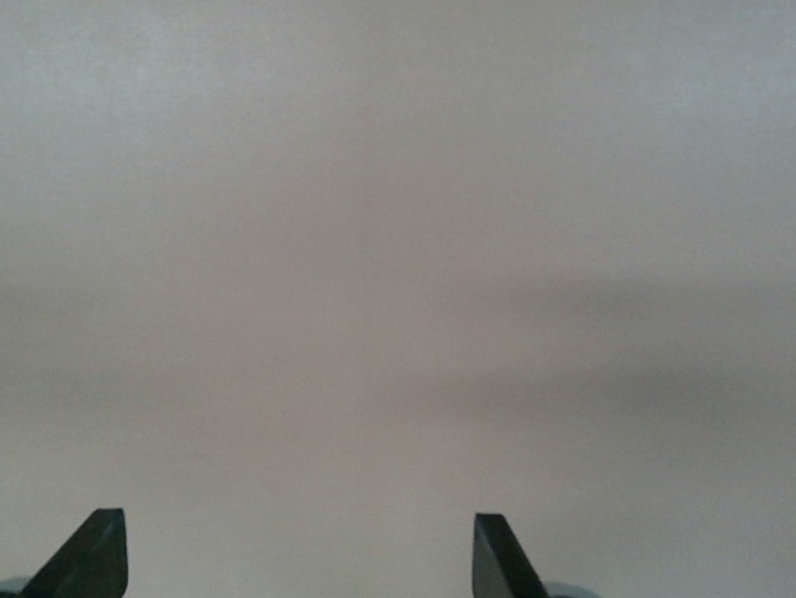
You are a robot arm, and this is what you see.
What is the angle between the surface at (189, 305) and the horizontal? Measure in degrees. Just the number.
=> 0
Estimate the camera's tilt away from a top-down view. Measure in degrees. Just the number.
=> 14
